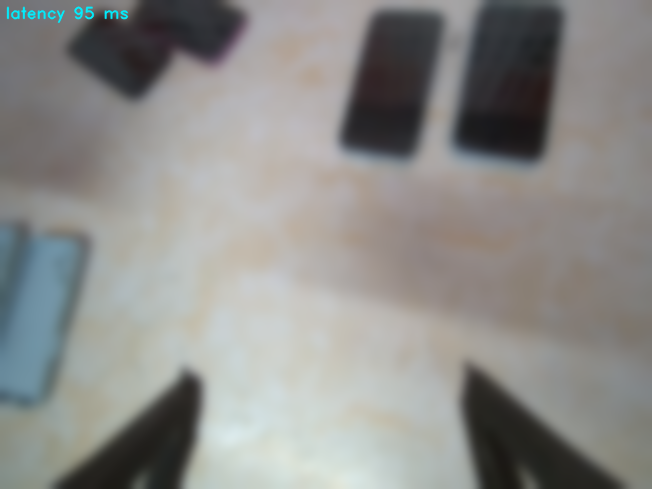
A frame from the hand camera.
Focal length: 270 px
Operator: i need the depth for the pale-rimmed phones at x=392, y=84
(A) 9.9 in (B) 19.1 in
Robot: (A)
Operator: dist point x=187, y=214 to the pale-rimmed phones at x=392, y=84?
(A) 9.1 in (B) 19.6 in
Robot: (A)
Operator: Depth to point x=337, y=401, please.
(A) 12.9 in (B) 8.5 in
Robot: (B)
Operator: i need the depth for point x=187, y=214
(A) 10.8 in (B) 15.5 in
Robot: (A)
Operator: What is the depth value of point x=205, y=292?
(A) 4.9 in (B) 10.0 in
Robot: (B)
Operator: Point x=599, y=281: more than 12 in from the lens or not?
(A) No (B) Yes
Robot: (A)
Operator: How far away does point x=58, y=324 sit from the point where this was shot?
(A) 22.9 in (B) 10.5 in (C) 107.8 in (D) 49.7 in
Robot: (B)
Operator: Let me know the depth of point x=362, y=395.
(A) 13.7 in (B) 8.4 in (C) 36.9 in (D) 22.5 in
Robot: (B)
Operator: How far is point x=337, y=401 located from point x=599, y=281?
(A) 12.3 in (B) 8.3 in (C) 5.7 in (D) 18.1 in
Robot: (B)
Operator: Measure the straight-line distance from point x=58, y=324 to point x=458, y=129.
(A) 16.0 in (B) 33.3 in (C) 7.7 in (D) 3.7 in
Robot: (A)
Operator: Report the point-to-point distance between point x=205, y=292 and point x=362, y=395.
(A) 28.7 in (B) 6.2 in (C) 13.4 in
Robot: (B)
